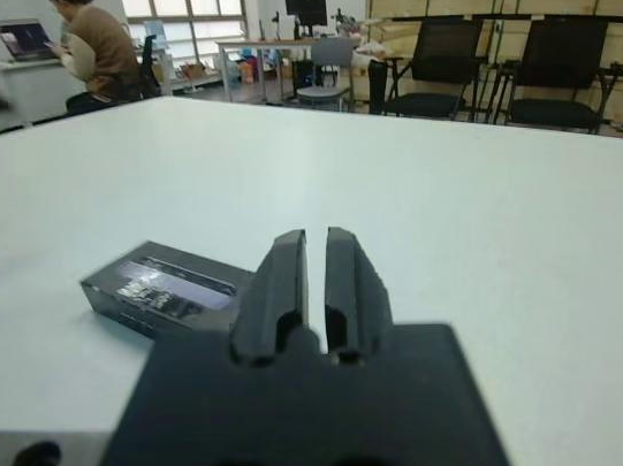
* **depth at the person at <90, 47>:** 241.2 centimetres
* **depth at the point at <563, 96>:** 247.4 centimetres
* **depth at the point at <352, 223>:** 32.4 centimetres
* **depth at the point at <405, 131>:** 63.1 centimetres
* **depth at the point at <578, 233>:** 30.2 centimetres
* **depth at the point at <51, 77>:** 309.6 centimetres
